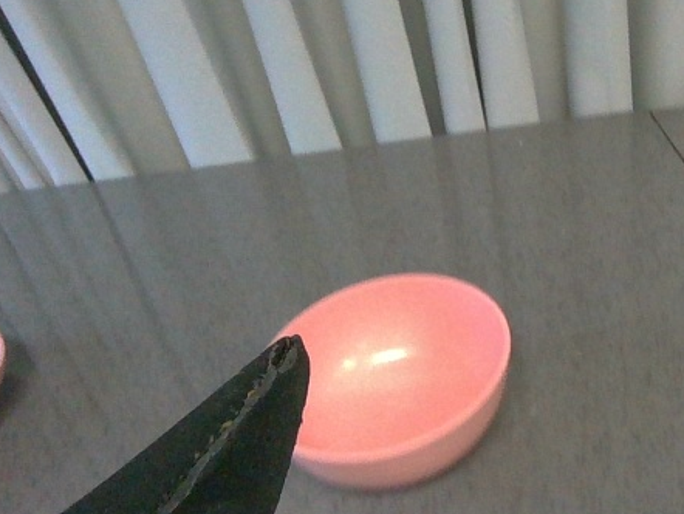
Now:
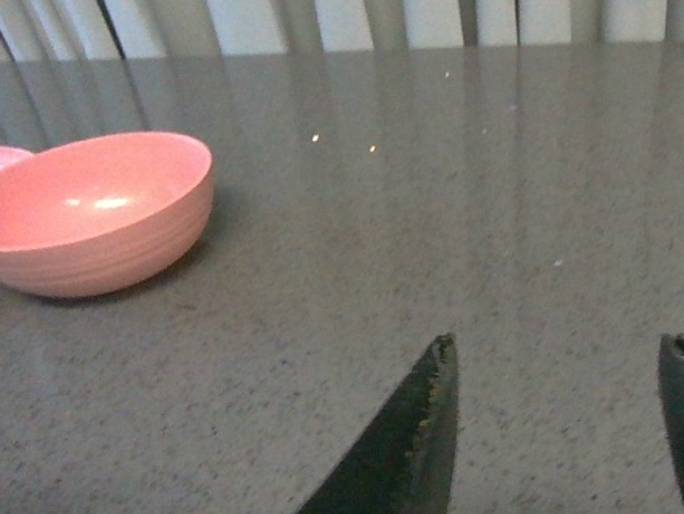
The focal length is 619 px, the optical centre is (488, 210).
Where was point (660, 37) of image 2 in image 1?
[628, 108]
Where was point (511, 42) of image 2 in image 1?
[479, 128]
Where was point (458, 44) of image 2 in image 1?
[426, 135]
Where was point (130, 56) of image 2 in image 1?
[99, 179]
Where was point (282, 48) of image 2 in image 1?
[250, 156]
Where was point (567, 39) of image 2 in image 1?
[534, 119]
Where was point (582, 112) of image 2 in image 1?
[553, 209]
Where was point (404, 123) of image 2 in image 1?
[373, 240]
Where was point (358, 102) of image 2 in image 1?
[326, 217]
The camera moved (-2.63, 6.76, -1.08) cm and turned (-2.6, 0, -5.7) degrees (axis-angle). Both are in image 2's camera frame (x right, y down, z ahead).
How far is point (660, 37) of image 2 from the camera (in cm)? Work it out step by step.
In image 1: (628, 108)
Lens distortion: small
Without the rotation = (628, 108) rotated by (2.6, 0, 5.7) degrees = (640, 94)
Shift in y = 94 − 37 = 57 px
Pixels from centre = 94 − 210 = -116 px
Depth = (focal length × move down − pixels from centre × move ahead) ÷ shift = (619 × 6.76 − (-116) × (-1.08)) ÷ 57 = (4184.44 − 125.28) ÷ 57 = 4059.16 ÷ 57 = 71.2 cm
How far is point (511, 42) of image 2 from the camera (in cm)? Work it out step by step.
In image 1: (479, 128)
Lens distortion: small
Without the rotation = (479, 128) rotated by (2.6, 0, 5.7) degrees = (489, 99)
Shift in y = 99 − 42 = 57 px
Pixels from centre = 99 − 210 = -111 px
Depth = (focal length × move down − pixels from centre × move ahead) ÷ shift = (619 × 6.76 − (-111) × (-1.08)) ÷ 57 = (4184.44 − 119.88) ÷ 57 = 4064.56 ÷ 57 = 71.3 cm
